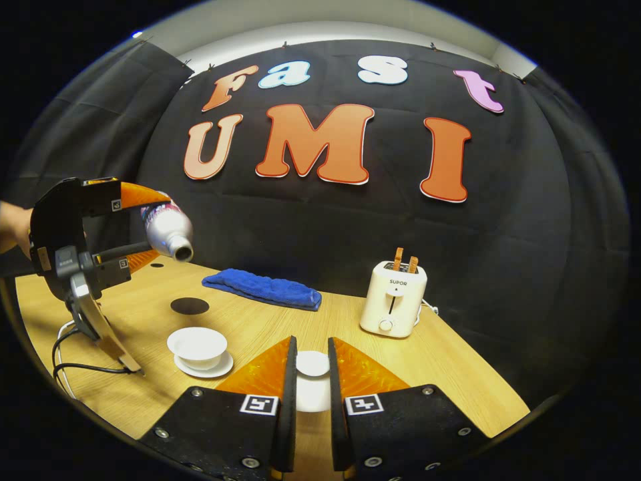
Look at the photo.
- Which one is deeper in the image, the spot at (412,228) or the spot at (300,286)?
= spot at (300,286)
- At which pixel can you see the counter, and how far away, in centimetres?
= (455,361), 27.8 centimeters
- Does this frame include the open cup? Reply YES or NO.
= YES
